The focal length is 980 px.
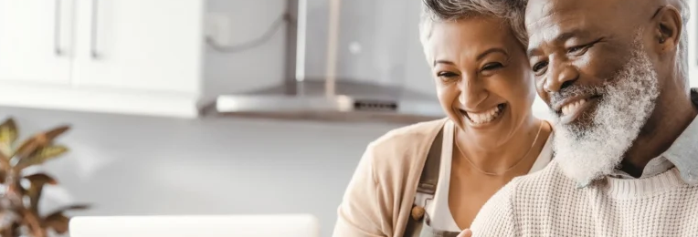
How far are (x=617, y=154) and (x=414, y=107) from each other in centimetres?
179

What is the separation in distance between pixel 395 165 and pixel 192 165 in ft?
5.35

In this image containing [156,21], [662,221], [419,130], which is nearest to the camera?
[662,221]

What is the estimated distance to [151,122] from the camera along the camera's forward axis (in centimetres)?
333

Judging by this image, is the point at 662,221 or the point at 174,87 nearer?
the point at 662,221

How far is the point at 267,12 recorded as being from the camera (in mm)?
3458

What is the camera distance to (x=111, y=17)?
9.87 ft

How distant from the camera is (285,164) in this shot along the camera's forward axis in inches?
136

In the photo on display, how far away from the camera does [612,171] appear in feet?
4.21

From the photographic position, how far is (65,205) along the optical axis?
10.7 ft

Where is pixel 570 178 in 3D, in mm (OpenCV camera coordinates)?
(306, 83, 1354)

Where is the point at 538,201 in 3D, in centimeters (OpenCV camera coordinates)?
(26, 12, 137)

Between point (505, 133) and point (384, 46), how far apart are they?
58.1 inches

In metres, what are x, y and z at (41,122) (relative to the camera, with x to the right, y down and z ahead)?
(-1.03, 0.01, 3.24)

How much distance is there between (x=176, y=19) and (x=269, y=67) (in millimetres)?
482

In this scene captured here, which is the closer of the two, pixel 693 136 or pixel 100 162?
pixel 693 136

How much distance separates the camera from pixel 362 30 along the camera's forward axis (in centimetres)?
324

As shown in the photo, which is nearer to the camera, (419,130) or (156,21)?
(419,130)

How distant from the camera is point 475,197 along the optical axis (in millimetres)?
1842

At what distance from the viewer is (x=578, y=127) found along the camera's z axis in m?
1.27

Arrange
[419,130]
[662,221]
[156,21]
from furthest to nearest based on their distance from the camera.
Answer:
1. [156,21]
2. [419,130]
3. [662,221]

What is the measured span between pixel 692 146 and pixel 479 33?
56cm

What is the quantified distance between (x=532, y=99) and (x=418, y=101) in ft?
4.13
